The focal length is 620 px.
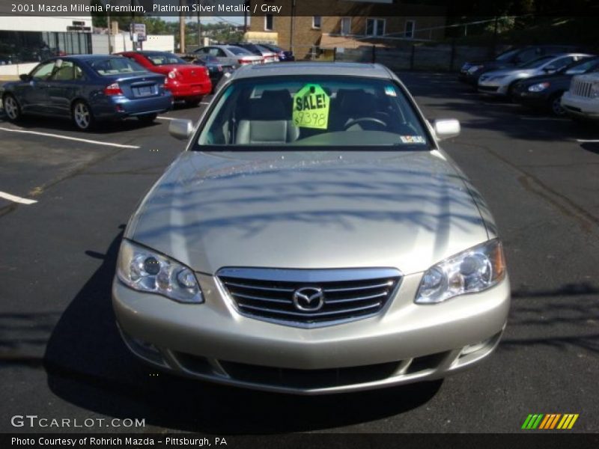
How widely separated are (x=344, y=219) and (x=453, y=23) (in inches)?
2019

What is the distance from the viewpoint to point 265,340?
265cm

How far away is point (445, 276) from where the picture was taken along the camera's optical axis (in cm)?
282

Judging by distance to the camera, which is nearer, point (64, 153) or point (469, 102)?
point (64, 153)

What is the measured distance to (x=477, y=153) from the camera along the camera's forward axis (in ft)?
33.8

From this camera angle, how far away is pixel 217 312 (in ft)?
8.97

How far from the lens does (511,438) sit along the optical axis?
9.62 feet

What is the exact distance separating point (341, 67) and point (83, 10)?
38.6 meters

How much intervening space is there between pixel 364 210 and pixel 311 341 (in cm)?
78

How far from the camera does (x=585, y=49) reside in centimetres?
1997

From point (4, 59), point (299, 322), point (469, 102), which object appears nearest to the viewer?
point (299, 322)

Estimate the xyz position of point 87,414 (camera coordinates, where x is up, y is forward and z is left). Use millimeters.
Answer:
(-952, 3113, 1057)

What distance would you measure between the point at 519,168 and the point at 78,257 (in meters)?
6.38

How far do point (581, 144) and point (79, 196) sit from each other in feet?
27.8

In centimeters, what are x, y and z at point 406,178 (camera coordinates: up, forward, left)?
(26, 358, -61)

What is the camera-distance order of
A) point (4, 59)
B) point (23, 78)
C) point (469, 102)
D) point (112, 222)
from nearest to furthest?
point (112, 222), point (23, 78), point (469, 102), point (4, 59)

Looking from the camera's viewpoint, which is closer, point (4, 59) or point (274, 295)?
point (274, 295)

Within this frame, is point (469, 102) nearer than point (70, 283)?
No

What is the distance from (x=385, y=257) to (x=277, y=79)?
2368mm

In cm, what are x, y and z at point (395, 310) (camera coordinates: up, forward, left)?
(-38, 271, -42)

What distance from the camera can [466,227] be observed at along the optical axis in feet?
9.98

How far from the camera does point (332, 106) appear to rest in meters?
4.48

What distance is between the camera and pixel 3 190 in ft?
25.4
